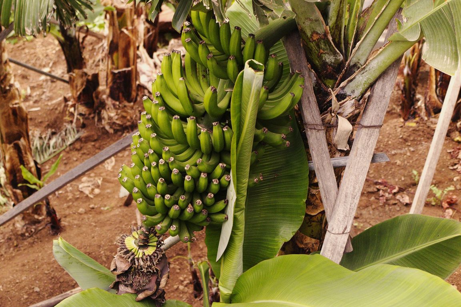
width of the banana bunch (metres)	0.5
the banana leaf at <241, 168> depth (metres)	1.8
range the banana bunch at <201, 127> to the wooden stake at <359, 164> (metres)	0.6
